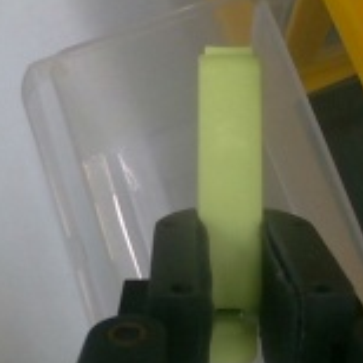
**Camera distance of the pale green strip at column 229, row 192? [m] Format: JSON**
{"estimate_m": 0.086}

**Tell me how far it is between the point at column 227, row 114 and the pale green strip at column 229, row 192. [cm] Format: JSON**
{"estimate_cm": 1.3}

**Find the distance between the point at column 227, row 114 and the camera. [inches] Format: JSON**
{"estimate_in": 3.4}

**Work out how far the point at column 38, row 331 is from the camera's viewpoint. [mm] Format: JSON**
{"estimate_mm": 237}

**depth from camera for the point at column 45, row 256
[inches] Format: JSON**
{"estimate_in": 9.6}

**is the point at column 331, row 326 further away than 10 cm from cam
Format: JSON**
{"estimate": false}

